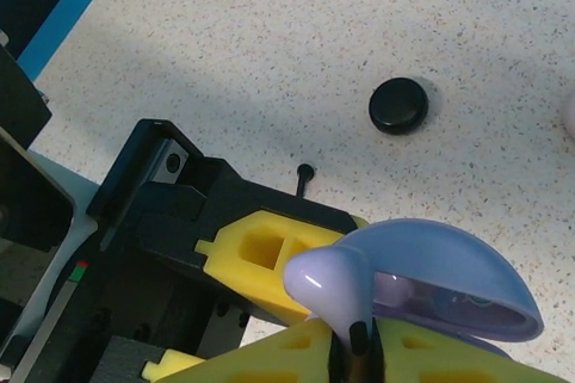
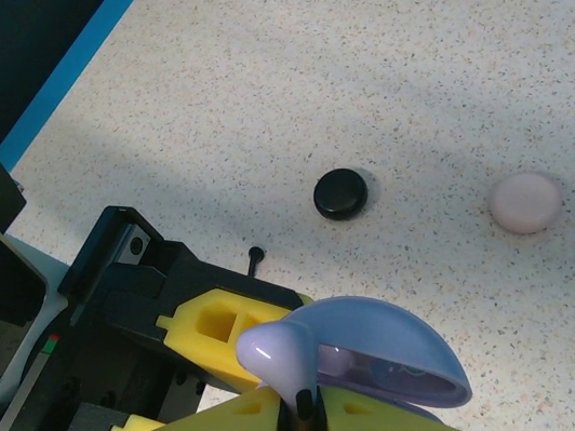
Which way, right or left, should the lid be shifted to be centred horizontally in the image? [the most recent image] Left.
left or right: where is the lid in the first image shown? Right.
